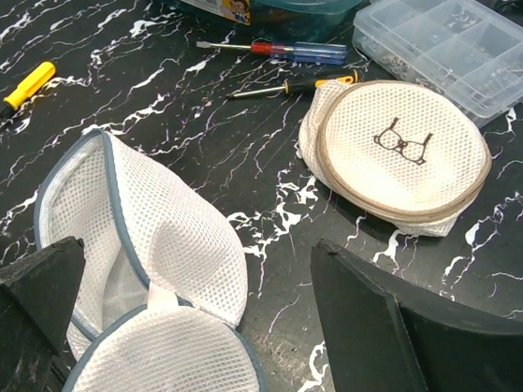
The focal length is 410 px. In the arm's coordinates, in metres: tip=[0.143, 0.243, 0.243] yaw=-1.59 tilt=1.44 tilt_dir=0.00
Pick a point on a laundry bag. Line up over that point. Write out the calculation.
Laundry bag: pixel (395, 152)
Where the gripper would land: (229, 355)
Gap right in the picture ~ 0.175 m
Gap up in the picture ~ 0.198 m
Picture right, in the arm's axes = (cos(yaw), sin(yaw)) = (cos(-1.59), sin(-1.59)) = (-0.019, -1.000)
Picture up, in the arm's axes = (-sin(yaw), cos(yaw)) = (1.000, -0.019)
Move = gap right * picture right + gap up * picture up = 0.175 * (-0.019, -1.000) + 0.198 * (1.000, -0.019) = (0.195, -0.179) m
New position = tip + move = (0.143, 0.243) + (0.195, -0.179) = (0.338, 0.064) m
Distance to move = sqrt(0.195**2 + (-0.179)**2) = 0.265 m
Lined up before moving (within 0.02 m)? 0.265 >= 0.02, so no
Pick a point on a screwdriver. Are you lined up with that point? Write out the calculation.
Screwdriver: pixel (310, 53)
Where the gripper would land: (229, 355)
Gap right in the picture ~ 0.111 m
Gap up in the picture ~ 0.364 m
Picture right, in the arm's axes = (cos(yaw), sin(yaw)) = (cos(-1.59), sin(-1.59)) = (-0.019, -1.000)
Picture up, in the arm's axes = (-sin(yaw), cos(yaw)) = (1.000, -0.019)
Move = gap right * picture right + gap up * picture up = 0.111 * (-0.019, -1.000) + 0.364 * (1.000, -0.019) = (0.362, -0.118) m
New position = tip + move = (0.143, 0.243) + (0.362, -0.118) = (0.505, 0.125) m
Distance to move = sqrt(0.362**2 + (-0.118)**2) = 0.381 m
Lined up (within 0.02 m)? 0.381 >= 0.02, so no
